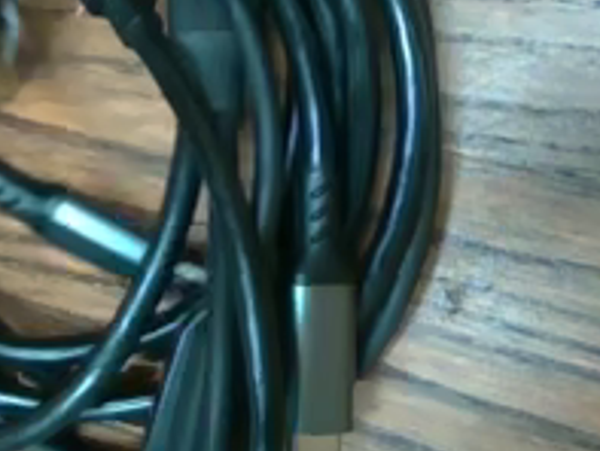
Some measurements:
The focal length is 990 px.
1. Which is closer: the spot at pixel (105, 178), the spot at pixel (370, 141)?
The spot at pixel (370, 141)
2. Camera-to-spot at pixel (437, 321) range? In mm, please.
152 mm
3. Which of the spot at pixel (251, 403) or the spot at pixel (68, 230) is the shorter distance from the camera?
The spot at pixel (251, 403)
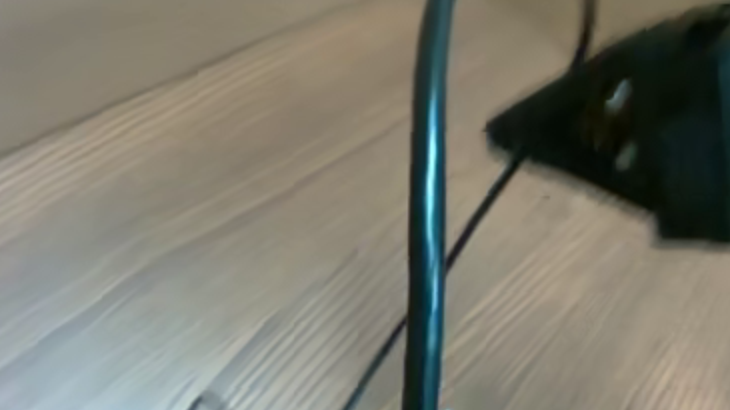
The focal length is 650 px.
4. Which is closer: the spot at pixel (587, 373), the spot at pixel (237, 81)?
The spot at pixel (587, 373)
5. Camera-to-spot at pixel (601, 323) range? In mm, please.
648 mm
6. Which of the spot at pixel (661, 385) or the spot at pixel (47, 319) is the shorter distance from the camera?
The spot at pixel (47, 319)
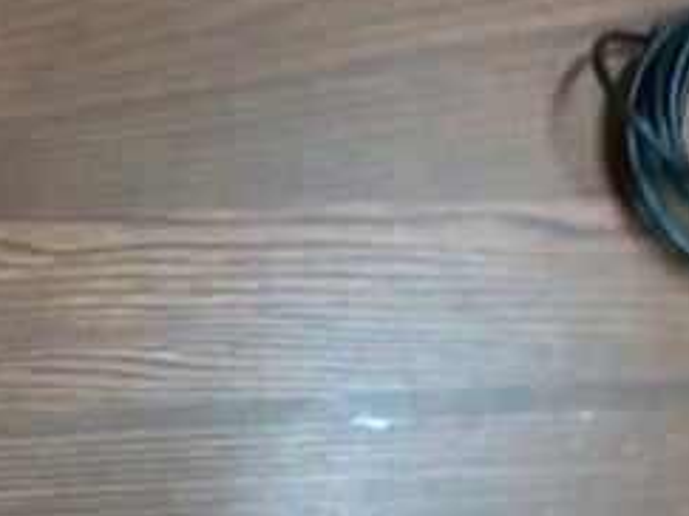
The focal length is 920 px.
7. Which is closer: the spot at pixel (55, 457), the spot at pixel (75, 18)?
The spot at pixel (55, 457)
8. Camera-to-spot at pixel (202, 395) range? In mm, please.
324 mm
